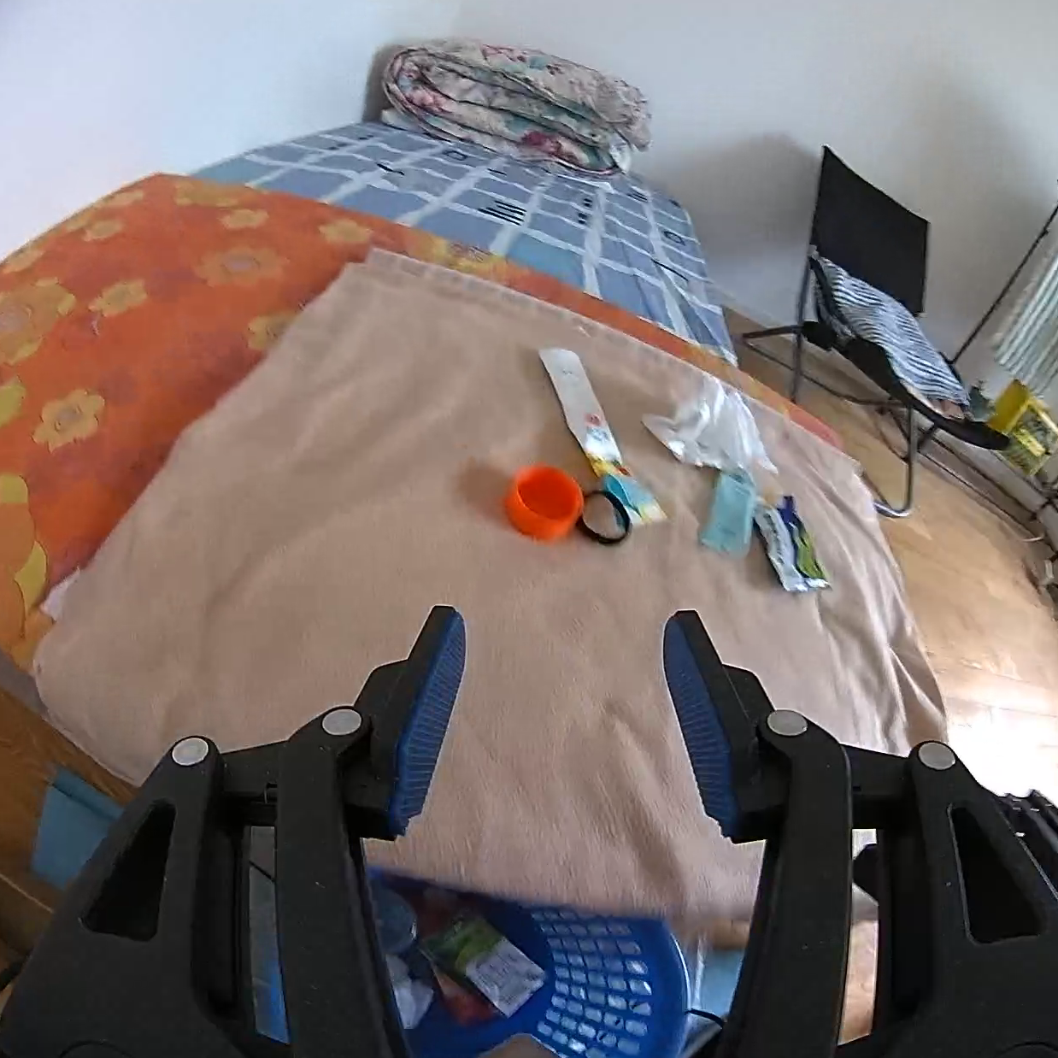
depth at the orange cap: 0.356 meters
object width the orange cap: 0.048 meters
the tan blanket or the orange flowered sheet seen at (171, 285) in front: the tan blanket
